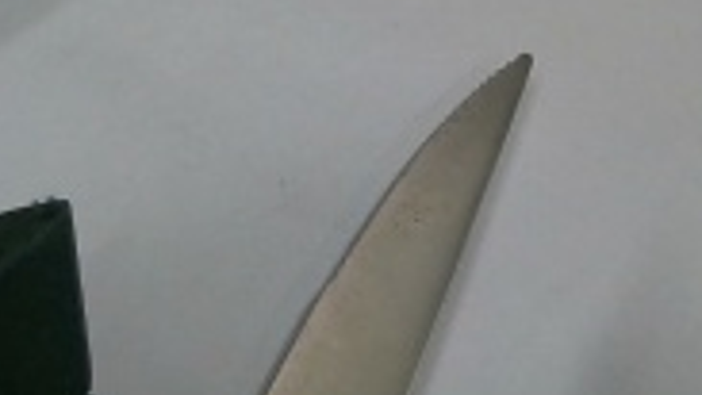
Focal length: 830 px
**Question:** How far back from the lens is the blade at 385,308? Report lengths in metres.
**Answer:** approximately 0.141 metres

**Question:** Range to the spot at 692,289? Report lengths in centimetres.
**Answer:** approximately 15.1 centimetres

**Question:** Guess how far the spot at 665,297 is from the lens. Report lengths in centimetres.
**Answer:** approximately 15.0 centimetres

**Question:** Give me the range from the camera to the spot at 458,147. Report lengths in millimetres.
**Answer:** approximately 164 millimetres

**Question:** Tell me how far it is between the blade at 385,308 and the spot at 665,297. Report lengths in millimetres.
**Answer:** approximately 53 millimetres

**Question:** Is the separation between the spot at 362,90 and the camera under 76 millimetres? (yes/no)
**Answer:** no

